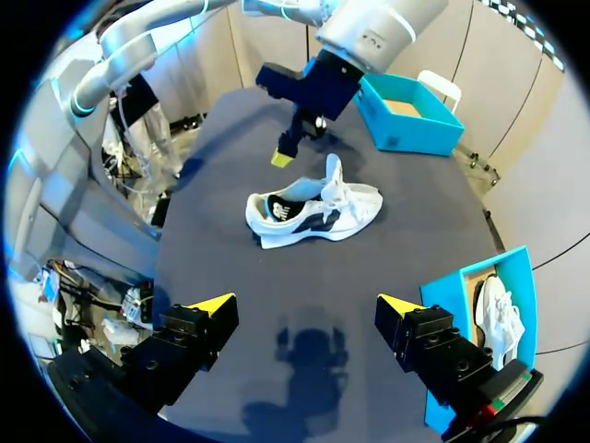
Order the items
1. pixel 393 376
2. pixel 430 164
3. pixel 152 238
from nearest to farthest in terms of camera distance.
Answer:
1. pixel 393 376
2. pixel 430 164
3. pixel 152 238

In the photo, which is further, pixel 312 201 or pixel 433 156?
pixel 433 156

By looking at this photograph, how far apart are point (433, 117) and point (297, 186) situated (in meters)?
0.66

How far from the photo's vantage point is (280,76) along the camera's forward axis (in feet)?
0.54

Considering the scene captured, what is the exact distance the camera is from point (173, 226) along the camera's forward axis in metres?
0.44

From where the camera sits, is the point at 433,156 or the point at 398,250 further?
the point at 433,156

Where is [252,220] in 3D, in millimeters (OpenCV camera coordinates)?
(-101, -13, 347)

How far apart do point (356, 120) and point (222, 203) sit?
53.1 centimetres

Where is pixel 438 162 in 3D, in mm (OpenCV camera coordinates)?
(444, -217, 523)

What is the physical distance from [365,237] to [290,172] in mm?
257

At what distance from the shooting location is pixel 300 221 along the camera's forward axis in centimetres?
34.8

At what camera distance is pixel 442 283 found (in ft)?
0.93

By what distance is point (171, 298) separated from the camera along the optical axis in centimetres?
35.9

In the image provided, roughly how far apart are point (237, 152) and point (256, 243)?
31.6 cm

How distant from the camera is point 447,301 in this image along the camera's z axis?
0.26m

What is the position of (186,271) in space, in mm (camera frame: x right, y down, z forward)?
(-288, 106, 391)

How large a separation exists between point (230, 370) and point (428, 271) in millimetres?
483

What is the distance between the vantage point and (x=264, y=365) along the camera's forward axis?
306mm

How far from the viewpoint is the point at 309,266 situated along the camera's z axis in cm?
39.5

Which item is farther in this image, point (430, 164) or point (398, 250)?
point (430, 164)

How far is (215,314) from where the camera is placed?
2.97 inches

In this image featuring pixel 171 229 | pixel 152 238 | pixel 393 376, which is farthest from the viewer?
pixel 152 238

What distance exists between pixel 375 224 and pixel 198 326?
1.392 ft
